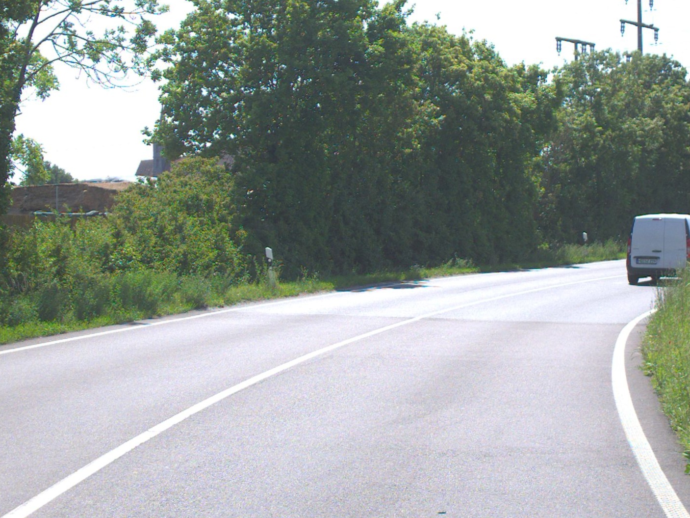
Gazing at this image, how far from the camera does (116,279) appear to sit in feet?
99.6

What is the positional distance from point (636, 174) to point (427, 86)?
2631 cm

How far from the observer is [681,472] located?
10.8 m

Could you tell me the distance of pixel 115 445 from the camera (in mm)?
11665

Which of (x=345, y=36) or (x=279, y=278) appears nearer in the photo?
(x=279, y=278)

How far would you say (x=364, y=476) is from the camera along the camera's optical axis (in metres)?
10.6

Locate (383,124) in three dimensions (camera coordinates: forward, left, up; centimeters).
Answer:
(4671, -106, 371)

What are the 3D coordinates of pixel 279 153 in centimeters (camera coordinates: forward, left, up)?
(4292, 167, 267)

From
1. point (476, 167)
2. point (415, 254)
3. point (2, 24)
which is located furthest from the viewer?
point (476, 167)

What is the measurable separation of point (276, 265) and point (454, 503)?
2876 centimetres

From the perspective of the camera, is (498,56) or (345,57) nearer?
(345,57)

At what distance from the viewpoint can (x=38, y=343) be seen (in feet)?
67.8

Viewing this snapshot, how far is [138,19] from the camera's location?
1110 inches

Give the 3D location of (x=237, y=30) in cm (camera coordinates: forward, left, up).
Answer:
(4196, 269, 568)

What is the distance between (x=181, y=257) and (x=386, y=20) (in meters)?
12.5

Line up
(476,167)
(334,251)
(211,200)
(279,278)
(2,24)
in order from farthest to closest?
1. (476,167)
2. (334,251)
3. (211,200)
4. (279,278)
5. (2,24)

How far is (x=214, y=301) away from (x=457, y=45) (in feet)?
82.1

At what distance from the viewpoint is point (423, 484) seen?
33.3 feet

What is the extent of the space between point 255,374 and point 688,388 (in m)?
4.66

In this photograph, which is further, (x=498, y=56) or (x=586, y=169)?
(x=586, y=169)

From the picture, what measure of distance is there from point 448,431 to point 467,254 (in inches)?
1561

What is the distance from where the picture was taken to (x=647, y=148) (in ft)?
227

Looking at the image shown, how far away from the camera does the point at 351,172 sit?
1770 inches
